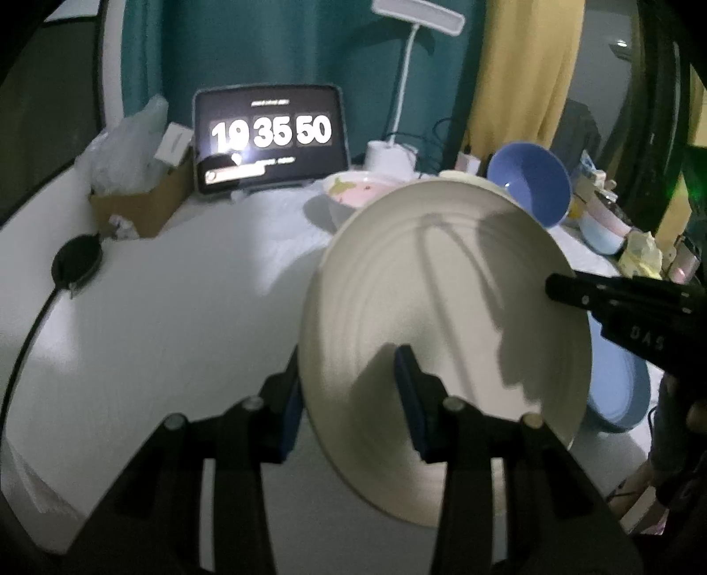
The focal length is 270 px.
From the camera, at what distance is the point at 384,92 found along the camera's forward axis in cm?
38.8

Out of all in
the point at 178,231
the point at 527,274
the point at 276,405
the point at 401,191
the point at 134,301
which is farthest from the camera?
the point at 178,231

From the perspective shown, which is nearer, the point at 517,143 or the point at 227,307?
the point at 227,307

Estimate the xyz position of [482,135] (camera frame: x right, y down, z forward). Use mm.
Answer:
(263, -302, 439)

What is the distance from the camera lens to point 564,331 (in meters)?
0.146

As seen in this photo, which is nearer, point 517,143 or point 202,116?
point 202,116

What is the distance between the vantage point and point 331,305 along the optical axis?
119mm

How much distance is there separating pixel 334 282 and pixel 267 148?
0.342m

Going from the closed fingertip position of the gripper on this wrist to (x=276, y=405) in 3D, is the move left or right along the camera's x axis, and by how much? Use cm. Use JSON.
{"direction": "left", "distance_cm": 2.3}

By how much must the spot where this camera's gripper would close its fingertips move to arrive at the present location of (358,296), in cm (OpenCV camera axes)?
(0.4, -3.0, 0.0)

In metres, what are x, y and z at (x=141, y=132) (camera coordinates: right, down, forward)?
(-0.266, -0.193, 0.223)

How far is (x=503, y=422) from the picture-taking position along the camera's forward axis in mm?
69

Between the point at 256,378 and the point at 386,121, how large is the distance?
46.1cm

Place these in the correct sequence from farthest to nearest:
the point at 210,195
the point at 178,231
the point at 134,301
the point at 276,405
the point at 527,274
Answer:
the point at 210,195 > the point at 178,231 > the point at 134,301 > the point at 527,274 > the point at 276,405

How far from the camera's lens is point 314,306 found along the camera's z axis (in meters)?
0.111

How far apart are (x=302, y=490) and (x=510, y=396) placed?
13.8 cm

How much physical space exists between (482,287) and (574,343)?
0.085 m

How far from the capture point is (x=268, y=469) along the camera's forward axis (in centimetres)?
13.3

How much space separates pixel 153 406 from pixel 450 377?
0.202 metres

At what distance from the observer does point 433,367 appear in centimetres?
13.6

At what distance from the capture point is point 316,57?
357 millimetres

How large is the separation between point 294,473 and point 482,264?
0.177m

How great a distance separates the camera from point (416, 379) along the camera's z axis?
0.093 metres

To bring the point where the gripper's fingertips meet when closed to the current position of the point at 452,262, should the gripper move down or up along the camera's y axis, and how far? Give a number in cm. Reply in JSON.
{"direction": "up", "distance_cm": 4.9}

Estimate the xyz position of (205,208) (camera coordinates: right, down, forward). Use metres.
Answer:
(-0.213, -0.113, 0.344)

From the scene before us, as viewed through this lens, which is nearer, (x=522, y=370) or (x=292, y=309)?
(x=522, y=370)

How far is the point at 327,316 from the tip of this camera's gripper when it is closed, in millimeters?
27
